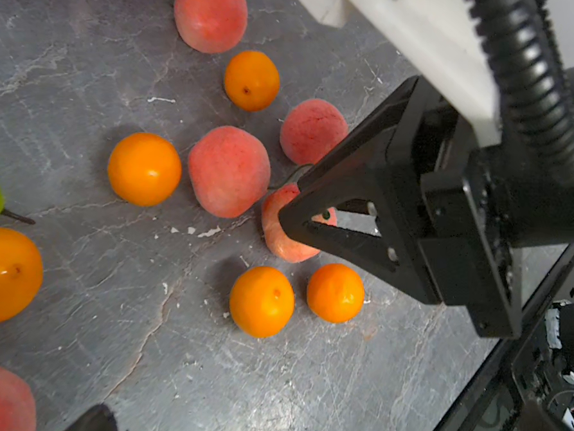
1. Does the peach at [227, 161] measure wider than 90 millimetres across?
no
